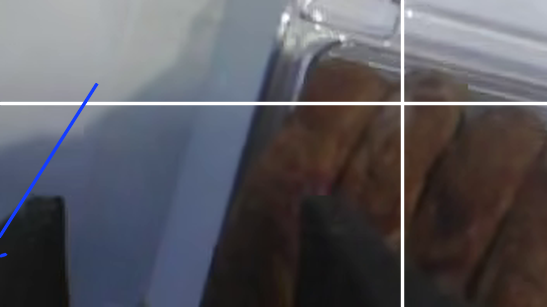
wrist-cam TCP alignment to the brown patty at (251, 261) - Right 1.3 cm, down 1.5 cm.
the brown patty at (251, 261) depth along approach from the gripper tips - 1.9 cm.
